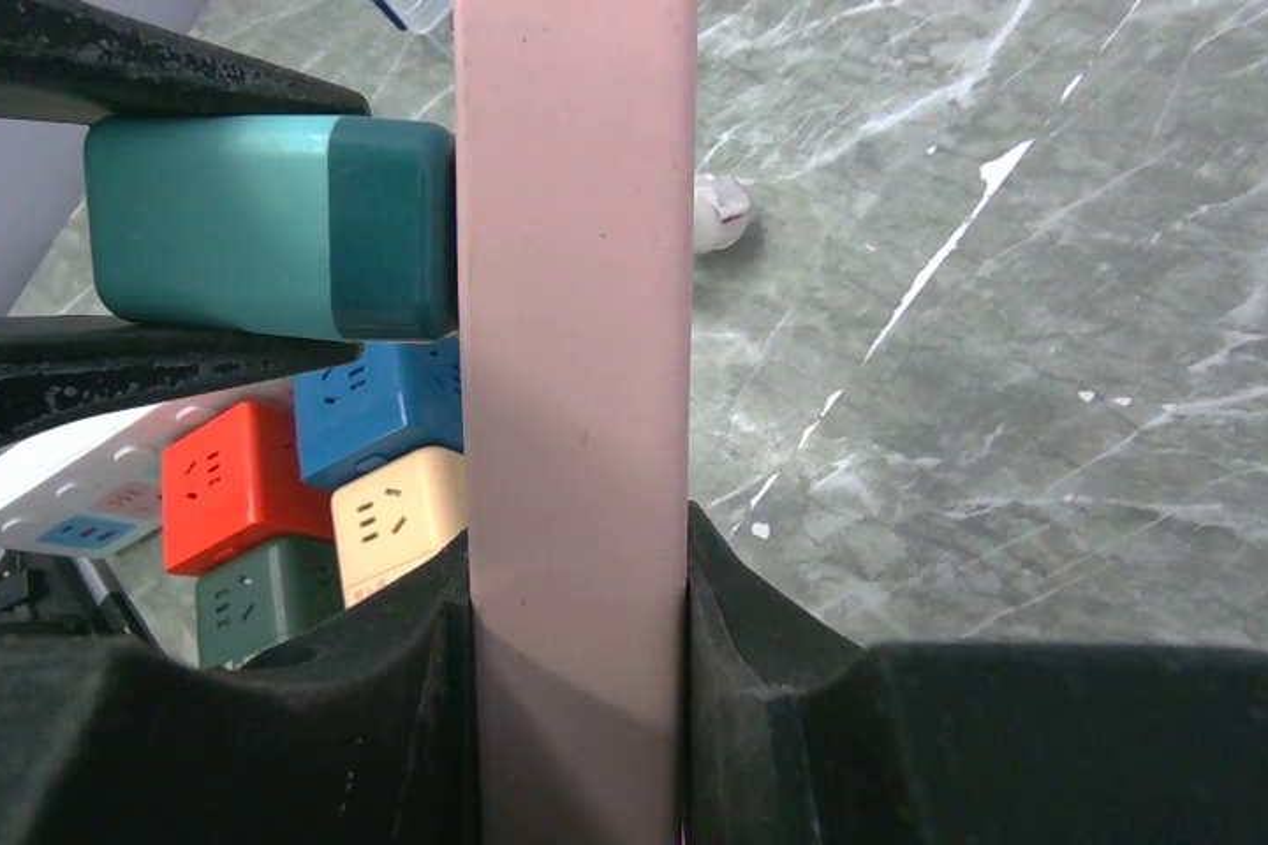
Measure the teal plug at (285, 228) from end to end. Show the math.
Actual span: about 4.5 cm
Endpoints: (90, 228), (453, 228)
Span in pixels = 453 - 90 = 363 px
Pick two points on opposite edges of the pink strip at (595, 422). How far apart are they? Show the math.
Actual span: about 2.6 cm
Endpoints: (467, 422), (687, 422)
Span in pixels = 687 - 467 = 220 px
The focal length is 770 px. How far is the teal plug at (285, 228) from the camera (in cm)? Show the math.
Depth = focal length * actual span / span in pixels = 770 * 4.5 / 363 = 9.5 cm
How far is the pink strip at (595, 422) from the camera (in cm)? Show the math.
Depth = focal length * actual span / span in pixels = 770 * 2.6 / 220 = 9.1 cm
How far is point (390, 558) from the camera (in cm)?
28.7
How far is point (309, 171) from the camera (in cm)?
8.7
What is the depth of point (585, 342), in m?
0.089
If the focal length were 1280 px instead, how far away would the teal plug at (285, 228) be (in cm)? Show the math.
Depth = focal length * actual span / span in pixels = 1280 * 4.5 / 363 = 15.9 cm
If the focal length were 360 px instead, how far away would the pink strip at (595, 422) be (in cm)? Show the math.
Depth = focal length * actual span / span in pixels = 360 * 2.6 / 220 = 4.3 cm
